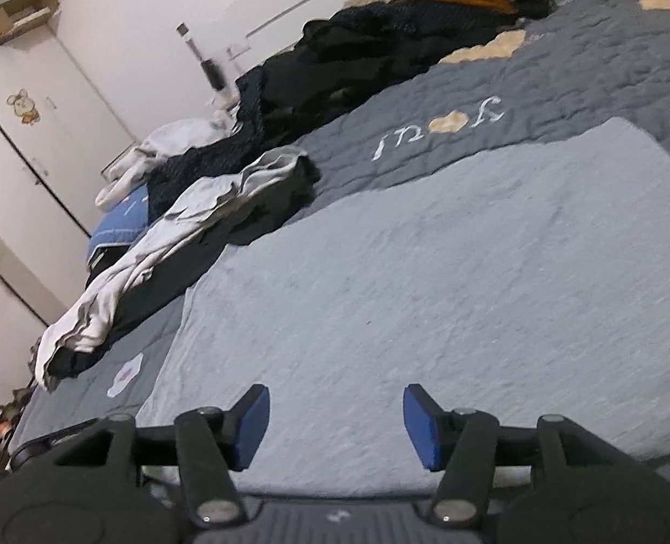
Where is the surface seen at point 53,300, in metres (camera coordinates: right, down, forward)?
(-1.493, 0.124, 1.770)

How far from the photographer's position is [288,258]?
43.6 cm

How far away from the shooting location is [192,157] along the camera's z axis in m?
0.831

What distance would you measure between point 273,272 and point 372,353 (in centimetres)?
18.5

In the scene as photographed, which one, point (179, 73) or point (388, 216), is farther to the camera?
point (179, 73)

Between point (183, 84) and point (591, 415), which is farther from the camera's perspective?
point (183, 84)

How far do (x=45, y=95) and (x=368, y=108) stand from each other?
2.201m

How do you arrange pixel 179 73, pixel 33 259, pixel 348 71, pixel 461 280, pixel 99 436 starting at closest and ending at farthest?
1. pixel 99 436
2. pixel 461 280
3. pixel 348 71
4. pixel 33 259
5. pixel 179 73

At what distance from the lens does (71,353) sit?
581 mm

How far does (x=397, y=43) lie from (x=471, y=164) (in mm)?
594

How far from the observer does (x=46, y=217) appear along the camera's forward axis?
175.4 centimetres

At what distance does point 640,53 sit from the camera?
409mm

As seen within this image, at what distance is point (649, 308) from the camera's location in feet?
0.595

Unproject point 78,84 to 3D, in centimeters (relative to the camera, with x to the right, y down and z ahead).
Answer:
(-163.6, -123.6, 200.9)

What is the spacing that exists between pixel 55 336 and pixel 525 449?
0.752 m

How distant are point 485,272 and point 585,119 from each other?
262 millimetres

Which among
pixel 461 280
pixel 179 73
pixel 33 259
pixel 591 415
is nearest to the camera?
pixel 591 415

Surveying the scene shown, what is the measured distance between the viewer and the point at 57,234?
70.93 inches

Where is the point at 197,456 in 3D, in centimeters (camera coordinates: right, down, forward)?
(-2.8, 3.6, 7.1)

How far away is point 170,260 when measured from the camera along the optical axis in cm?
65.1

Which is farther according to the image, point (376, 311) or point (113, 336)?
point (113, 336)

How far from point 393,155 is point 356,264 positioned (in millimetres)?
227

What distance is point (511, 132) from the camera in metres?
0.431
